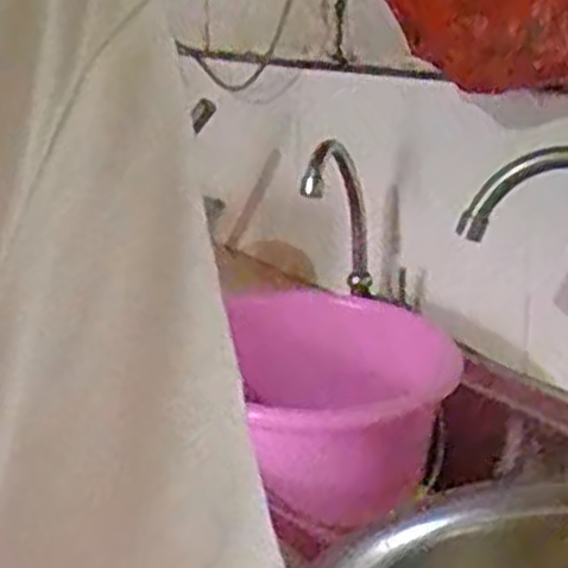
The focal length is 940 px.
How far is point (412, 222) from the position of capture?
1.081 metres

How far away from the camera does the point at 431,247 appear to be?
3.498ft

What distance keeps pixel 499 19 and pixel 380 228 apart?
1.114 feet

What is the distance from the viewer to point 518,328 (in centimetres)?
97.6

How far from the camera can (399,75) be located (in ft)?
3.601

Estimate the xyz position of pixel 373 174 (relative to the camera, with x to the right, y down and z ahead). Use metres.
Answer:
(0.108, -0.132, 1.118)

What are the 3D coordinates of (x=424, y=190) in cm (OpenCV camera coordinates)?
(16.2, -10.7, 106.9)

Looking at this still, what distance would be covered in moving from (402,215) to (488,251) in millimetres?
137

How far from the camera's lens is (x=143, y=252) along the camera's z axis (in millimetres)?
199

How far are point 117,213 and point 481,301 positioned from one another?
2.817ft

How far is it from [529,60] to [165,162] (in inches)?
26.62

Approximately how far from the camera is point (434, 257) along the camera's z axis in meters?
1.067

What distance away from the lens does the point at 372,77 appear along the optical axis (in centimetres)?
111.8

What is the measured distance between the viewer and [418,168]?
107.3 centimetres

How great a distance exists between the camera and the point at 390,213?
1.100 metres

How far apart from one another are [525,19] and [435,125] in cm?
26.8

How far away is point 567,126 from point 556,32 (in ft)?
0.530

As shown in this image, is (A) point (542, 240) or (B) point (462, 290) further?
(B) point (462, 290)

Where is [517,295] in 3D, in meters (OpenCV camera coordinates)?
(0.242, 0.012, 0.966)
